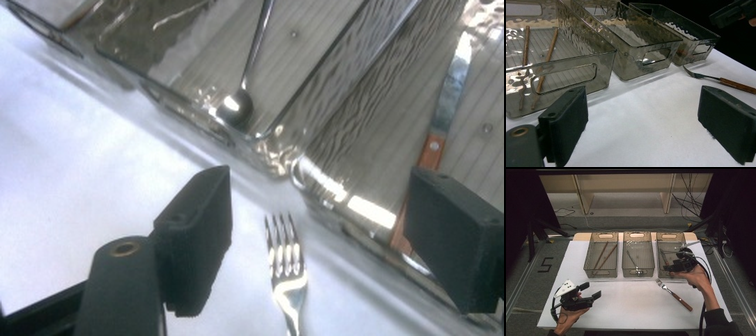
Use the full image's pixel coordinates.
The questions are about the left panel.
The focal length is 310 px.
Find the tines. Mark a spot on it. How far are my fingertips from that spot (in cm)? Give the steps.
Where the fingertips would meet: pixel (315, 184), depth ≈ 11.2 cm
Tines: pixel (283, 241), depth ≈ 22.3 cm
Ahead = object depth - fingertip depth = 22.3 - 11.2 = 11.1 cm
Right of the fingertips ≈ -1.4 cm
Down from the fingertips ≈ 4.8 cm
Straight-line distance = sqrt(ahead^2 + right^2 + down^2) = sqrt(11.1^2 + (-1.4)^2 + 4.8^2) = 12.2 cm
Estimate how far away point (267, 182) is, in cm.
24.2
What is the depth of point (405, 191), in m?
0.222
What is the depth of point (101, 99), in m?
0.300
